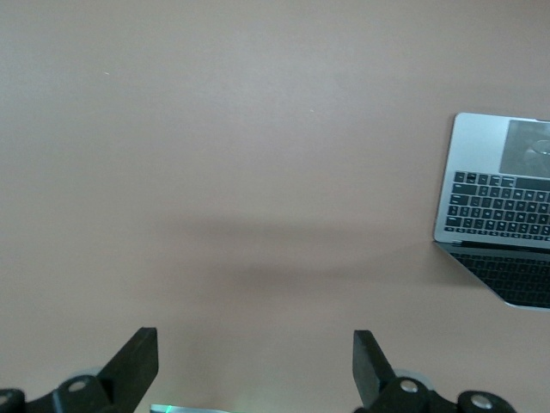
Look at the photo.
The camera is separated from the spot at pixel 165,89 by 523 mm.
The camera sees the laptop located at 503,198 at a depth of 542 mm.
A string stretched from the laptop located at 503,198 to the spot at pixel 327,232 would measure 292 mm.
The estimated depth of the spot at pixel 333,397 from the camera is 621 mm.
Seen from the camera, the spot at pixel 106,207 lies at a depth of 561 mm.
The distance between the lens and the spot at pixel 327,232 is 563 mm.
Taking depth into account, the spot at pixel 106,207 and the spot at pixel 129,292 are 156 mm apart.
